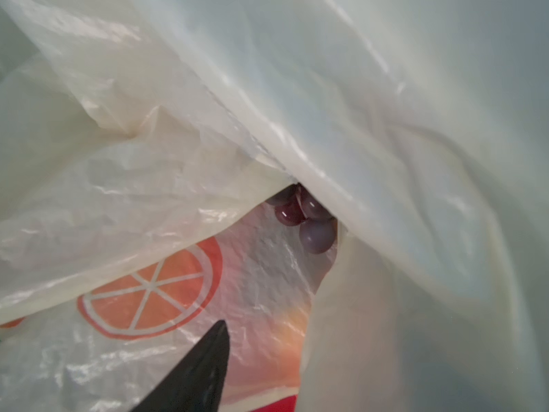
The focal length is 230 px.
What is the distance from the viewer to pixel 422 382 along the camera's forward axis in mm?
68

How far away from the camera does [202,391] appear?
0.079 m

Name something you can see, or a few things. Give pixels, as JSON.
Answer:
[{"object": "printed orange slice", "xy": [149, 288]}]

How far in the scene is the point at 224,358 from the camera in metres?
0.095

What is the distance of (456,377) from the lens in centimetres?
6.8

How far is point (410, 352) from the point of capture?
0.249 ft
